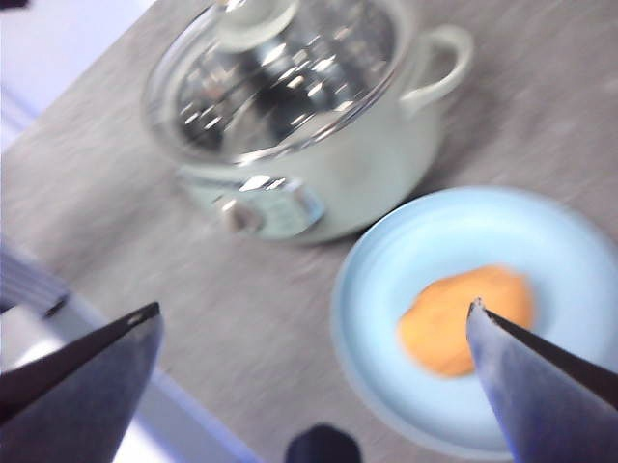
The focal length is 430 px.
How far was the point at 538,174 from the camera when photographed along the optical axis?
373 millimetres

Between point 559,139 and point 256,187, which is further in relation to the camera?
point 559,139

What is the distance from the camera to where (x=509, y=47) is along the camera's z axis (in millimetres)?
461

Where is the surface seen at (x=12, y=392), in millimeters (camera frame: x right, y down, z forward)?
(-55, 29, 78)

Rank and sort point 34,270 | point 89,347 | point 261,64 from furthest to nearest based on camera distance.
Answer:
point 34,270
point 261,64
point 89,347

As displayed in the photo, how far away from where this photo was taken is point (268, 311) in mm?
390

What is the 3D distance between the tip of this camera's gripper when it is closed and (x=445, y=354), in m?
0.17

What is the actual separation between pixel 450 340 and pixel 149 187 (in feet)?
1.36

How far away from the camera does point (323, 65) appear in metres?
0.45

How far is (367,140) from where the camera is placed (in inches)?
12.07

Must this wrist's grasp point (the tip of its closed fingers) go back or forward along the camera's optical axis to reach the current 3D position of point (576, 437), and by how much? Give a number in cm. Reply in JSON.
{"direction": "back", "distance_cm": 4.6}

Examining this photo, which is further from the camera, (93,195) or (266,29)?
(93,195)

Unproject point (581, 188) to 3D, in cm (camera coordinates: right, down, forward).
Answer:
(21.4, -3.4, 35.3)

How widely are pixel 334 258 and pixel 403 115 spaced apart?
0.14 metres

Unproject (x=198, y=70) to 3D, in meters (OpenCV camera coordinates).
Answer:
(-0.114, -0.154, 0.421)

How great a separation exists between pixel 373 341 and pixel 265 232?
123 millimetres

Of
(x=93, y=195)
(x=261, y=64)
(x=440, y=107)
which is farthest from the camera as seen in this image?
(x=93, y=195)

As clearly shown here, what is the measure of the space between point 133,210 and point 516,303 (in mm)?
434

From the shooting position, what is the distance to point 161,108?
389 mm

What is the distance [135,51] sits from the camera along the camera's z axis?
75.0 centimetres

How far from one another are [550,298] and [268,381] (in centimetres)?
22.4

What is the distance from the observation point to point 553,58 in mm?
432

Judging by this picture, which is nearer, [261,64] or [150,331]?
[150,331]

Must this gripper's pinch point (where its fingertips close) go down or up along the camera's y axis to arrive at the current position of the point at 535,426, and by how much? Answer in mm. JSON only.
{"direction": "down", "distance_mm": 19}

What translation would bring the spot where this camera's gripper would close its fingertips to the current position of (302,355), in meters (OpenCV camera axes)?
(-0.011, 0.077, 0.223)

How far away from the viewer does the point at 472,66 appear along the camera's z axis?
0.47m

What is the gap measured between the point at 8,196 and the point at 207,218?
1.224ft
